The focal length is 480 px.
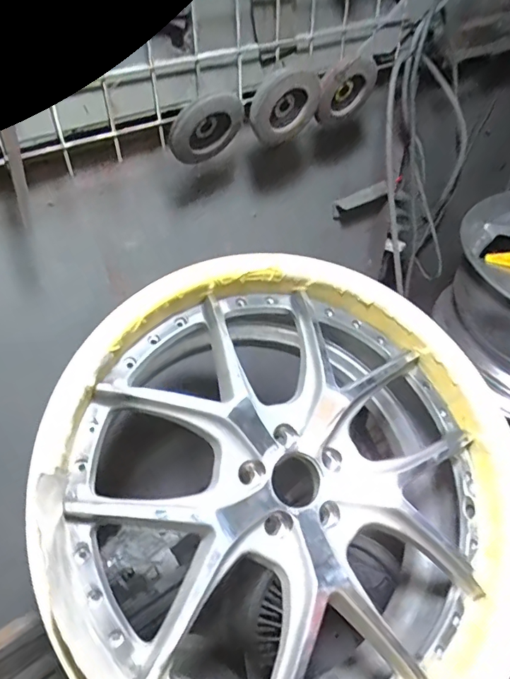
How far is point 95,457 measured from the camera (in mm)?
484

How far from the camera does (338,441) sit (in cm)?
55.4

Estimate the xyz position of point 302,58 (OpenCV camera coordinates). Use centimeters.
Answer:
(5.7, -33.4, 57.6)

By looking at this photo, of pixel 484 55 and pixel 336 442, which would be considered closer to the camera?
pixel 336 442

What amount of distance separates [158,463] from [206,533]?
546 millimetres

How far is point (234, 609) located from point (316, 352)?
67.9 cm

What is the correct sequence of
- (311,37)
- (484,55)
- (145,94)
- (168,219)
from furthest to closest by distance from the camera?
(484,55) → (168,219) → (311,37) → (145,94)

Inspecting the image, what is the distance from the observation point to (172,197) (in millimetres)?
646

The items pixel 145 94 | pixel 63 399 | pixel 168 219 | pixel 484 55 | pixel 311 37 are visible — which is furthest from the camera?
pixel 484 55

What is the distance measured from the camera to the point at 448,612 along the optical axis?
1.678 ft

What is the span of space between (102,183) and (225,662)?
2.796ft

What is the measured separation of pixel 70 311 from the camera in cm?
66.0

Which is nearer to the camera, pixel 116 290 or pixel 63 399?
pixel 63 399

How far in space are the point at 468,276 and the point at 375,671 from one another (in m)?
0.641

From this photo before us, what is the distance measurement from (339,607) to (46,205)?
530 millimetres

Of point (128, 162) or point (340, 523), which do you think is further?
point (128, 162)

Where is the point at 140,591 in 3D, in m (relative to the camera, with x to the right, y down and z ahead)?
(-0.141, 0.312, 0.596)

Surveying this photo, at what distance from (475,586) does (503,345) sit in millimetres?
451

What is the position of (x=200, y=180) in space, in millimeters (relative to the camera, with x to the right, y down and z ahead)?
(-74, -215, 653)

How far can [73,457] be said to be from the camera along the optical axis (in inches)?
18.85

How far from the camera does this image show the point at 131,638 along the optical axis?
0.431 metres

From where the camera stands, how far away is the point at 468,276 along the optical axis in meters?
0.874

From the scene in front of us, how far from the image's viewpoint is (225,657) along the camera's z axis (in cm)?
89.5
